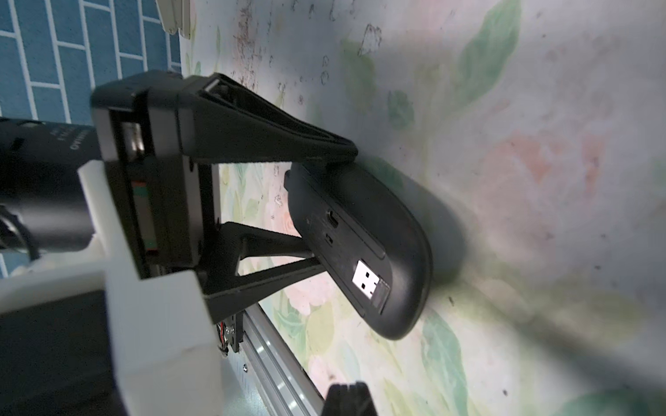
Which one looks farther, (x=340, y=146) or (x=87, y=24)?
(x=87, y=24)

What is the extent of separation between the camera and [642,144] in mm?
74

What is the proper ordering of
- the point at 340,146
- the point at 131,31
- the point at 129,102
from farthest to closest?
the point at 131,31, the point at 340,146, the point at 129,102

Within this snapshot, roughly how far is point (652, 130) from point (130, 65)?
0.717 meters

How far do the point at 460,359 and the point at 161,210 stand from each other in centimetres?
13.7

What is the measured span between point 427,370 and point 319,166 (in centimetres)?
10.7

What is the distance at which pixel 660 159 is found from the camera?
72mm

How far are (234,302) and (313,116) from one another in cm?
11.9

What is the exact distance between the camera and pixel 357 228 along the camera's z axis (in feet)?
0.434

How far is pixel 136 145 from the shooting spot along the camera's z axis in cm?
11.4

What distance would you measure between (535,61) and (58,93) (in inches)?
27.58

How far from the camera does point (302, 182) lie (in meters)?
0.166

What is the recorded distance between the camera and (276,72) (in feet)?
0.786

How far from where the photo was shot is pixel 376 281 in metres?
0.125

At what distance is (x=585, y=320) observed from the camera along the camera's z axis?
3.36 inches

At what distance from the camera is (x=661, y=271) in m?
0.072

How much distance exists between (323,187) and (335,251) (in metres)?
0.031

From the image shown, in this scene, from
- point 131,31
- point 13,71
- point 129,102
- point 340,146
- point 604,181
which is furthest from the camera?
point 131,31

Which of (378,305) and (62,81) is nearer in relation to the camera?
(378,305)

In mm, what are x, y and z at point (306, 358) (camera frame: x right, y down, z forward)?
(-21, 116, 238)

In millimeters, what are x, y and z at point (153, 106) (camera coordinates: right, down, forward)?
(-63, -33, 108)

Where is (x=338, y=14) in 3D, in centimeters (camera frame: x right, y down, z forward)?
(0.4, -10.0, 17.1)

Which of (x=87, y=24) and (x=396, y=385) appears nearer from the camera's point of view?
(x=396, y=385)
